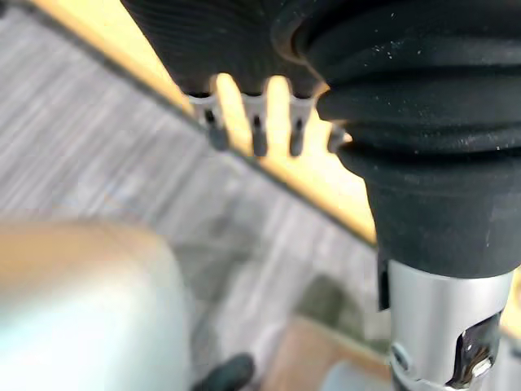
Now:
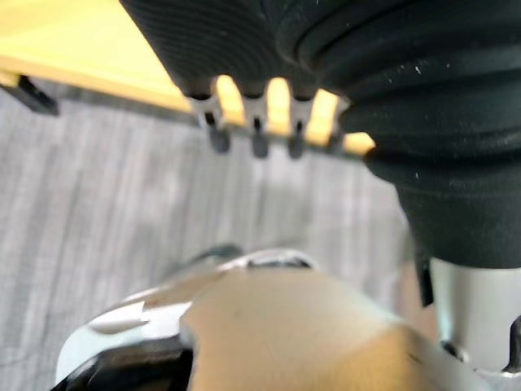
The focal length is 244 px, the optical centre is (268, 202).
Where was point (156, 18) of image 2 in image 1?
on the gripper
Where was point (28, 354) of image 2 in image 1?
out of view
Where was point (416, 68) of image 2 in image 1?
on the gripper
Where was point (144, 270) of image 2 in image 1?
[33, 218]
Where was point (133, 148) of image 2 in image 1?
[82, 93]
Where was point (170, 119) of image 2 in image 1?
[136, 83]
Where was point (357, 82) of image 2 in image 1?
on the gripper
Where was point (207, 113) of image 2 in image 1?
on the gripper
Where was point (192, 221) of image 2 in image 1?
[111, 189]
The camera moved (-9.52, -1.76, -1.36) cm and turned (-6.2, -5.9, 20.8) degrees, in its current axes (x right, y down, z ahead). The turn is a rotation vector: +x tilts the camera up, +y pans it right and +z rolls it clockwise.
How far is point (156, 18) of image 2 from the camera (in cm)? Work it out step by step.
In image 1: it moves with the camera, so can't triangulate
Depth ≈ 6.7 cm
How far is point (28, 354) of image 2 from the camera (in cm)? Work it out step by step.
In image 1: out of view, so can't triangulate
Depth ≈ 42.9 cm
